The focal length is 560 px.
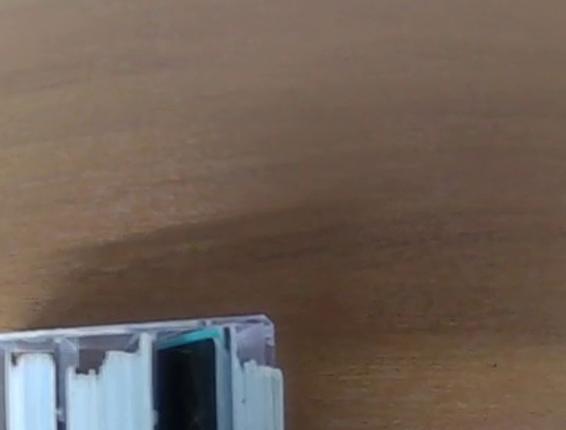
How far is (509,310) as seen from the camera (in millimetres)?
194

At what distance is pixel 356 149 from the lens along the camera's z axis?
0.217 m

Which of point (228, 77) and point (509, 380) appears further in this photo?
point (228, 77)

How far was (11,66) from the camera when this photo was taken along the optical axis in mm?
248

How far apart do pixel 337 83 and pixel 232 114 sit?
4.4cm

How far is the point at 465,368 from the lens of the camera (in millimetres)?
190

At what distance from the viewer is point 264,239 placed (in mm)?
210

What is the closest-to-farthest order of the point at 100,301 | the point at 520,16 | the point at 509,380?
the point at 509,380 → the point at 100,301 → the point at 520,16

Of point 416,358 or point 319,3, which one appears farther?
point 319,3

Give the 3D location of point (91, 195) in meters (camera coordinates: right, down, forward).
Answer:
(-0.079, -0.010, 0.222)

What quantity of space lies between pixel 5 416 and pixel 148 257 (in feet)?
0.276

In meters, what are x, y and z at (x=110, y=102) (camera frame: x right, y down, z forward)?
(-0.076, -0.052, 0.234)

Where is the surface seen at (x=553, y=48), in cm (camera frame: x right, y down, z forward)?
(12.1, -8.2, 22.5)

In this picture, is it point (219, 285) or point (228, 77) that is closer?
point (219, 285)

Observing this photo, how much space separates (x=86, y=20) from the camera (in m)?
0.250

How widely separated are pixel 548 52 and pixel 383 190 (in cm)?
10.7

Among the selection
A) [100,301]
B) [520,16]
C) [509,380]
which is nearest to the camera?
[509,380]

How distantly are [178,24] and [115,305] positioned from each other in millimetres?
129

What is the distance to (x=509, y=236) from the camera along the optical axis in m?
0.202

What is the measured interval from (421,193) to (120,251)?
0.119m

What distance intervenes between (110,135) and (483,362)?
0.576 feet

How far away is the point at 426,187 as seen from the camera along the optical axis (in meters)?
0.210

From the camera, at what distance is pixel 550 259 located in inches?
7.80
